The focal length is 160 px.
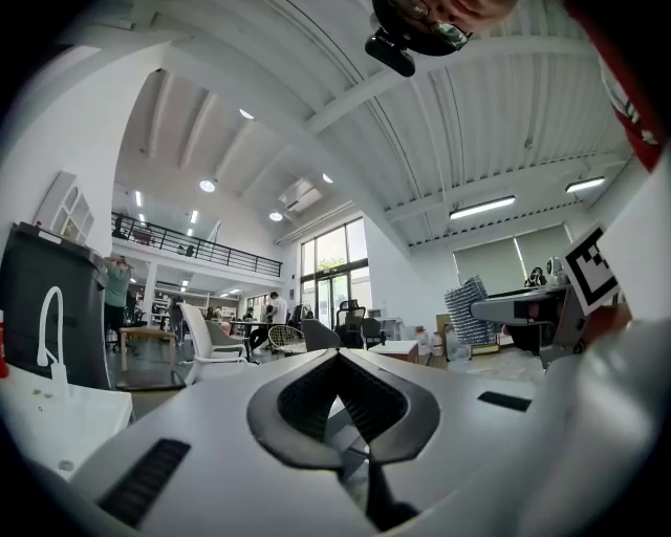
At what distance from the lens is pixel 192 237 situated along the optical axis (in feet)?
13.084

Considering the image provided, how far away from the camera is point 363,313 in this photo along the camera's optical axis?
2.228 meters

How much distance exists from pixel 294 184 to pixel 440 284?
5129mm

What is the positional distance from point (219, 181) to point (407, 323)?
724.7cm

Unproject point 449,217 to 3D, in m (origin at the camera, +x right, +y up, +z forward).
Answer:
(1.923, 0.927, 2.285)

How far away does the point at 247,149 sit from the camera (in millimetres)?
3496

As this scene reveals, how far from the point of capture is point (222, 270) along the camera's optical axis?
4.677 metres

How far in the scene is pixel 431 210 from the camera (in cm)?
251.4

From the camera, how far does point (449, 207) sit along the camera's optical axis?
2294 millimetres

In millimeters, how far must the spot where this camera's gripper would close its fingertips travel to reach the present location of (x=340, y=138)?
1887

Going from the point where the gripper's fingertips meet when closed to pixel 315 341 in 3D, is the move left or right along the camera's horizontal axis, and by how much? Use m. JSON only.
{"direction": "left", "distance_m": 0.188}

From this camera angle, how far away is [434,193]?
2.101 m

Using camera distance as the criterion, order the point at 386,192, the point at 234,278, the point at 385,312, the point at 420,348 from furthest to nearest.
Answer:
the point at 234,278, the point at 385,312, the point at 420,348, the point at 386,192

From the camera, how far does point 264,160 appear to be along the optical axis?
3970mm

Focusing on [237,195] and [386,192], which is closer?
[386,192]

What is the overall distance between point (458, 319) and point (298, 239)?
6667 millimetres

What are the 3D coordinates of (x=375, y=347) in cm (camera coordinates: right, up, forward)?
(44.4, -83.4, 163.3)

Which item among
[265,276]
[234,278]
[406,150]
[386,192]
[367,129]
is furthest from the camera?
[265,276]

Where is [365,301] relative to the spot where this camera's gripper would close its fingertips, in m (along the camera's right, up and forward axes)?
(0.898, -0.842, 4.644)

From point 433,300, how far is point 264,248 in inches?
240.92

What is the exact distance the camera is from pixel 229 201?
15.724 ft

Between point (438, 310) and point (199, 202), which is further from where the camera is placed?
point (199, 202)

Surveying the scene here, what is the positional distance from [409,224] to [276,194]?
462.2cm

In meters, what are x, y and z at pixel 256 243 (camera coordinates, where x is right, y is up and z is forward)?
(-3.109, 1.117, 5.818)

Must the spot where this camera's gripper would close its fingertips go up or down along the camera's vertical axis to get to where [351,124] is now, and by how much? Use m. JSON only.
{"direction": "up", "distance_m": 1.477}

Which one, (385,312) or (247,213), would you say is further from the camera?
(247,213)

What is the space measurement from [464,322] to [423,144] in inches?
80.79
